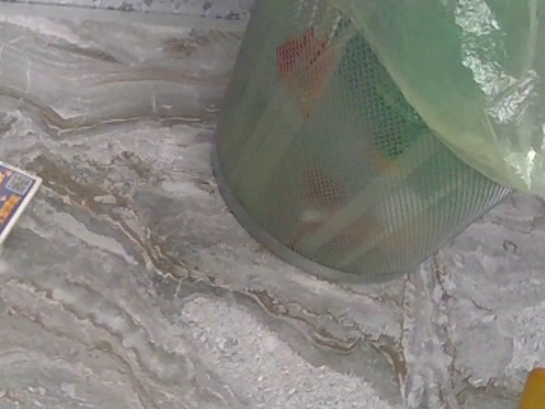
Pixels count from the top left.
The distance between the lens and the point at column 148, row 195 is 45.0 centimeters.
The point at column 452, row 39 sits 25.0 centimeters from the camera.
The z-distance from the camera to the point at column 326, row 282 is 46.0 centimeters.
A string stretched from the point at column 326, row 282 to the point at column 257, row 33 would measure 19.5 centimeters.
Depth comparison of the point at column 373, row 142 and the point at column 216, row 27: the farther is the point at column 216, row 27.
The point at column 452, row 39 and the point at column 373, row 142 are 9.7 centimeters apart.
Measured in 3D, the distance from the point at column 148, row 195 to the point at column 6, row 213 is 10.8 centimeters.
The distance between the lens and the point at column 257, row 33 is 37.4 centimeters.
